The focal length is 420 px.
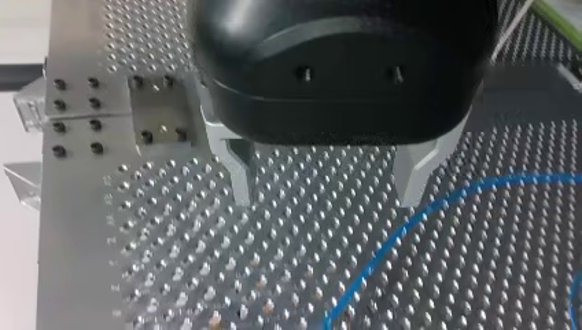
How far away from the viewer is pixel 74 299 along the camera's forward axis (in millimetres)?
290

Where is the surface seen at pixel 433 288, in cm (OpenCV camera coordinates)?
(11.5, 9.2, 35.2)

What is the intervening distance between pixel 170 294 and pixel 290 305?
0.088 metres

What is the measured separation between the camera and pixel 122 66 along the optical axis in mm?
448

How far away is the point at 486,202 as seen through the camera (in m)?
0.428

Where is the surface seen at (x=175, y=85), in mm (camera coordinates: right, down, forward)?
(-127, -97, 439)

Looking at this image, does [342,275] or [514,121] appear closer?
[342,275]

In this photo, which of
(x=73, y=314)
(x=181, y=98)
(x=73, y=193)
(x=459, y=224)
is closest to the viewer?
(x=73, y=314)

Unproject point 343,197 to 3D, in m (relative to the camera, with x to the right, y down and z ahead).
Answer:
(0.046, 0.018, 0.394)

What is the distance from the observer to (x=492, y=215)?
0.419 meters

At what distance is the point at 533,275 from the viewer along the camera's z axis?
14.99 inches

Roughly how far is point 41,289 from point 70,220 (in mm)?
57

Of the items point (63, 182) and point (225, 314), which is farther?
point (63, 182)

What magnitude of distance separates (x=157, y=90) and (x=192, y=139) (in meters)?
0.074

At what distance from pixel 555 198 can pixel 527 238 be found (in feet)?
0.261

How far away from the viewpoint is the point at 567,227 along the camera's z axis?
0.430 metres

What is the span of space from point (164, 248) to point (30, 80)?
0.280 m

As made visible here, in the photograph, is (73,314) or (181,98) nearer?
(73,314)

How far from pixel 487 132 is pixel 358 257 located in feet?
0.855

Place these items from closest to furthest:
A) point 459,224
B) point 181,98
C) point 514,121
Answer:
point 459,224
point 181,98
point 514,121

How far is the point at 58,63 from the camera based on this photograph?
42.9cm

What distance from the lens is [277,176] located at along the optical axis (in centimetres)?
39.6

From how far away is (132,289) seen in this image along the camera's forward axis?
302 millimetres
